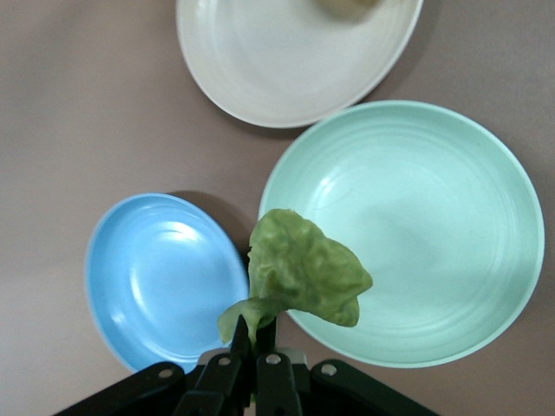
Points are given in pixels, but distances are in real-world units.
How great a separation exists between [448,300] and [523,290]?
0.05 metres

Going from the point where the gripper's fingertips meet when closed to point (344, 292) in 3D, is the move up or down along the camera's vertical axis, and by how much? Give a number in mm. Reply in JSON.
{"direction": "up", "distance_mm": 19}

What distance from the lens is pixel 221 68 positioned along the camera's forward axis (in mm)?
299

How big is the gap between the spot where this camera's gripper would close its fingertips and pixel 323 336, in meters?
0.14

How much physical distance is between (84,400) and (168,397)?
2.3 cm

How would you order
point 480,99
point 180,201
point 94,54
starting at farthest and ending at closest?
point 94,54 > point 180,201 > point 480,99

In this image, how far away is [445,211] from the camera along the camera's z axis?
25.5 cm

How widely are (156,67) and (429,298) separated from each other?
13.38 inches

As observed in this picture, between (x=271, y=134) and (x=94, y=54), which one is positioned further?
(x=94, y=54)

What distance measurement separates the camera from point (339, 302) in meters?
0.16

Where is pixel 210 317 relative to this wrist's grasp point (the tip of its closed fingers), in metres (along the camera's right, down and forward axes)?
(-0.059, 0.050, 0.176)

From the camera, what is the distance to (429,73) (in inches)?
9.98

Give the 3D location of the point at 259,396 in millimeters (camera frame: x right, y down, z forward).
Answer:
(-5, 51, 91)

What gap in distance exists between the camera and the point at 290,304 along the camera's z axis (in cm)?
16.0

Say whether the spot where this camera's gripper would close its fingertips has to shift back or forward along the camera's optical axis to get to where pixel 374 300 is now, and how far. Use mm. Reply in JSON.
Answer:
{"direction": "forward", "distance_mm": 116}

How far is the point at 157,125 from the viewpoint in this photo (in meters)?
0.35

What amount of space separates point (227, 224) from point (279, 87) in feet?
0.45

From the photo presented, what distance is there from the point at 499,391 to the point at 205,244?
27.7cm

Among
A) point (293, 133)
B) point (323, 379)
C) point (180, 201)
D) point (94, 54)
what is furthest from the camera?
point (94, 54)

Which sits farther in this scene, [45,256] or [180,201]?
[45,256]

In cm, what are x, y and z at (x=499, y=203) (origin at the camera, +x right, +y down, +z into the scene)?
(15.8, -0.4, 23.9)

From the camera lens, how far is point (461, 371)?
265 millimetres

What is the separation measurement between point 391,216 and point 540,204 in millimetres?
102

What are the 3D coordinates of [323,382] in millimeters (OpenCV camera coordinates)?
(14, 54, 104)

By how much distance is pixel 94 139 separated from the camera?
15.34 inches

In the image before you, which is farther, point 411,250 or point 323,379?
point 411,250

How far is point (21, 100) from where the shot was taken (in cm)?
43.2
